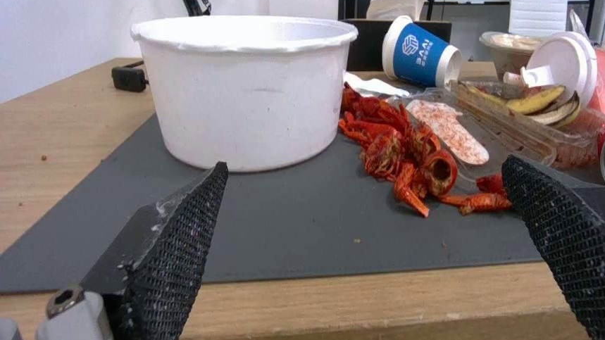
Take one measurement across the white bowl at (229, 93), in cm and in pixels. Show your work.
Actual size ≈ 17.3 cm
Opposite edges: (152, 92), (340, 95)
Size in pixels = √((340 − 152)² + (95 − 92)²) = 188 px
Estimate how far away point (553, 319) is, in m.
0.186
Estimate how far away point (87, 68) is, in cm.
72.8
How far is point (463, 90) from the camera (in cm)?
45.0
